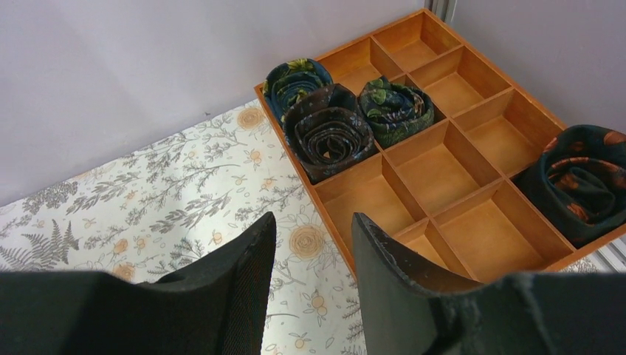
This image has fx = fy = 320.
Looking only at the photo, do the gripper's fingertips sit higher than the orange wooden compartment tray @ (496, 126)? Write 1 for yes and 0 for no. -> 0
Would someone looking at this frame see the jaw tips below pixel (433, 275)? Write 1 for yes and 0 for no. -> 0
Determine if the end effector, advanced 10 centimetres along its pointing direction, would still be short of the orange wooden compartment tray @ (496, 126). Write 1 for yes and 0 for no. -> 1
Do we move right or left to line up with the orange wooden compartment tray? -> right
